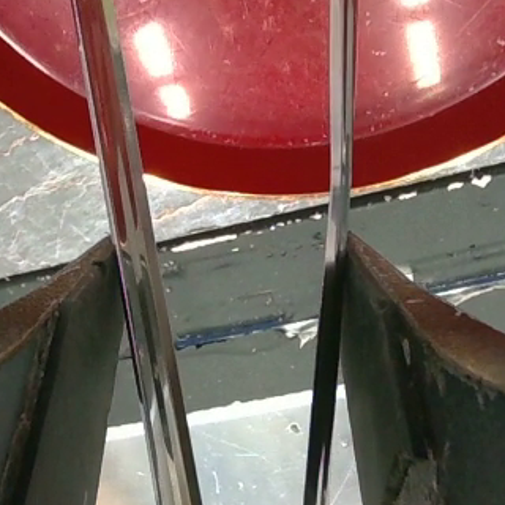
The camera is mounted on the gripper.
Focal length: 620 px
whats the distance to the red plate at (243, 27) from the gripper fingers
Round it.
11 cm
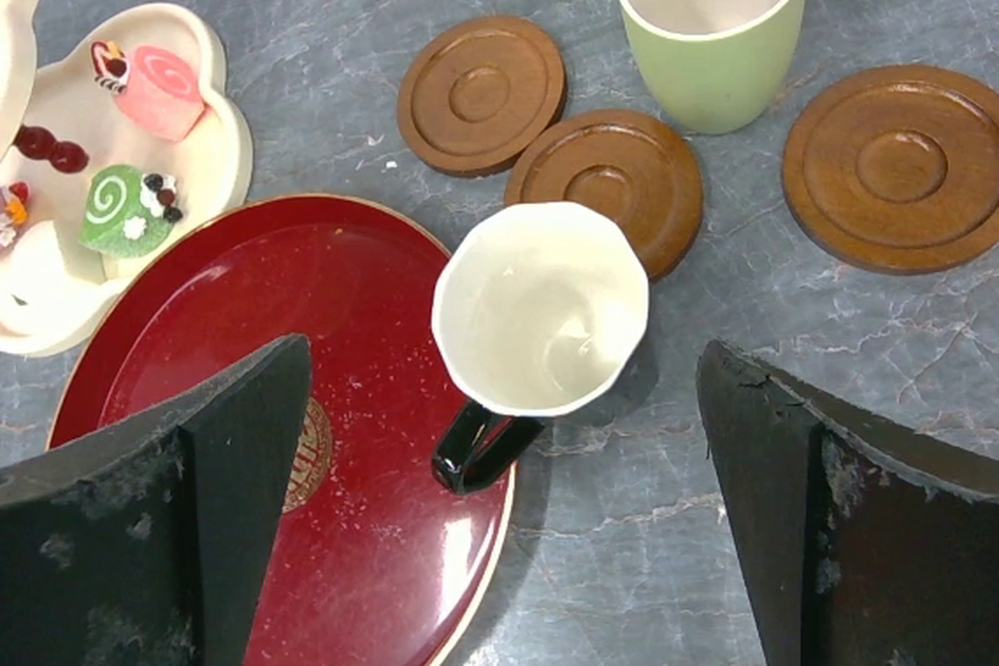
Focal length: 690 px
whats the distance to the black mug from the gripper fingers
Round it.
12 cm
